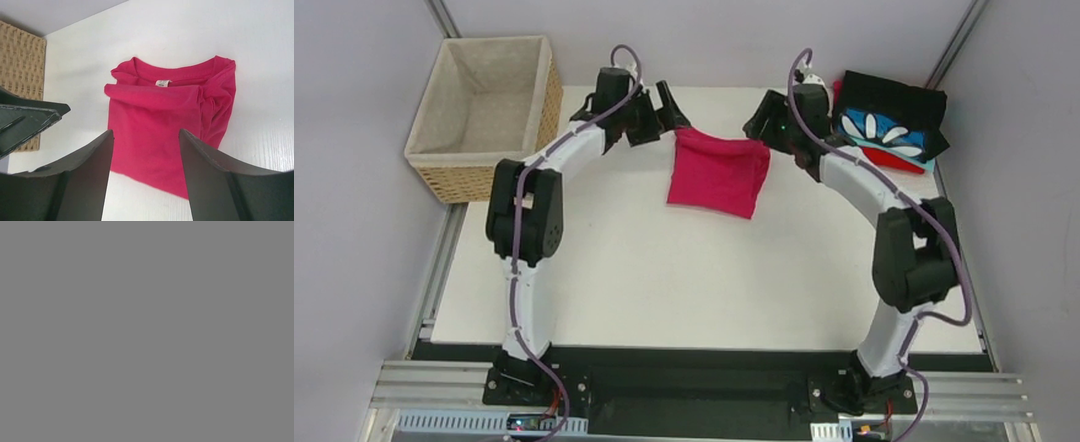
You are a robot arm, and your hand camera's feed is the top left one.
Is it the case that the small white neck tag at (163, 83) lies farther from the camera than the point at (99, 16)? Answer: Nope
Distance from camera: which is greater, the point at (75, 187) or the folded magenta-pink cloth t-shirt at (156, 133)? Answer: My answer is the folded magenta-pink cloth t-shirt at (156, 133).
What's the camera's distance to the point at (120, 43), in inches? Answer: 17.0 inches, roughly.
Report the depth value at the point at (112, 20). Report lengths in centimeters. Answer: Depth: 45.5 centimeters.
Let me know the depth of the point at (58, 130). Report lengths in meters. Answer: Roughly 0.495 meters from the viewpoint.
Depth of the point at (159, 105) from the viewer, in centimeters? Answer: I'd estimate 31.7 centimeters.
